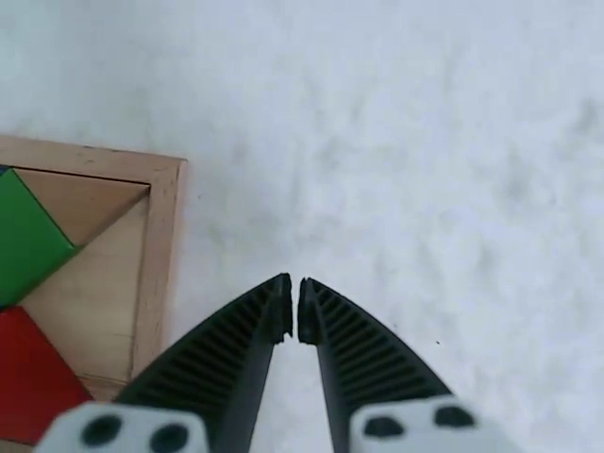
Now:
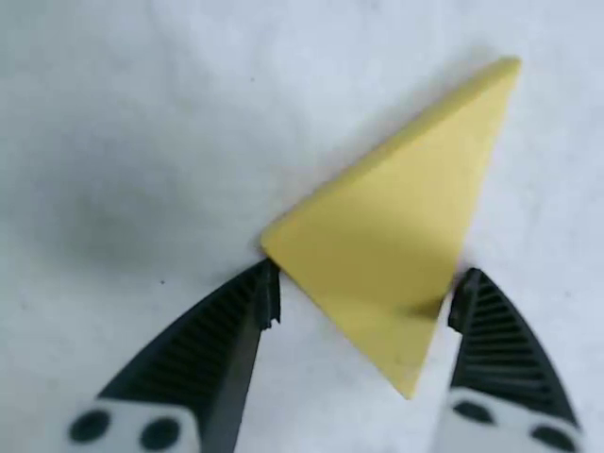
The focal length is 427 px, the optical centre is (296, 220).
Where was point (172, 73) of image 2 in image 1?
[509, 190]
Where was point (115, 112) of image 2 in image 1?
[458, 204]
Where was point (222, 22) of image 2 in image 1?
[555, 169]
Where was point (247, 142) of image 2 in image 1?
[542, 245]
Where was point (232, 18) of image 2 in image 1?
[562, 169]
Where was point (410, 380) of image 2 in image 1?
out of view
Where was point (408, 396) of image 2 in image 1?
out of view
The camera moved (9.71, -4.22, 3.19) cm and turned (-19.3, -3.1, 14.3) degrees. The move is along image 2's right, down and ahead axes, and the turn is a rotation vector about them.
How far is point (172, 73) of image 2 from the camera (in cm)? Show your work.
Same point in image 1: (509, 190)
Lens distortion: small
Without the rotation = (509, 190) rotated by (19.3, 3.1, -14.3) degrees = (529, -31)
Shift in x = 529 - 172 = 357 px
Pixels from centre = 529 - 296 = 233 px
Depth = (focal length * move right - pixels from centre * move ahead) / shift = (427 * 9.71 - 233 * 3.19) / 357 = (4146.17 - 743.27) / 357 = 3402.9 / 357 = 9.5 cm
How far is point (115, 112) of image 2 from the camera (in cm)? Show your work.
Same point in image 1: (458, 204)
Lens distortion: small
Without the rotation = (458, 204) rotated by (19.3, 3.1, -14.3) degrees = (472, 2)
Shift in x = 472 - 115 = 357 px
Pixels from centre = 472 - 296 = 176 px
Depth = (focal length * move right - pixels from centre * move ahead) / shift = (427 * 9.71 - 176 * 3.19) / 357 = (4146.17 - 561.44) / 357 = 3584.73 / 357 = 10.0 cm
